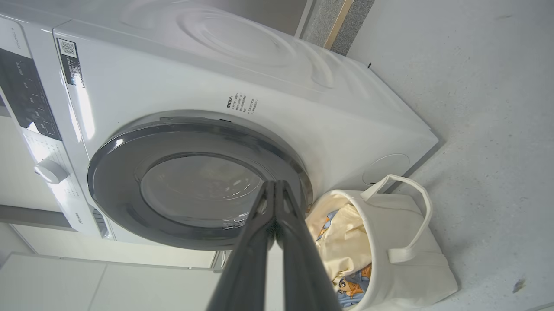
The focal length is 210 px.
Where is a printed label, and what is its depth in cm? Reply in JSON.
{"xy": [241, 103], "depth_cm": 36.0}
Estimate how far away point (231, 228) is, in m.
0.62
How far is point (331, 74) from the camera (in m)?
0.51
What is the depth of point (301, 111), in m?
0.38
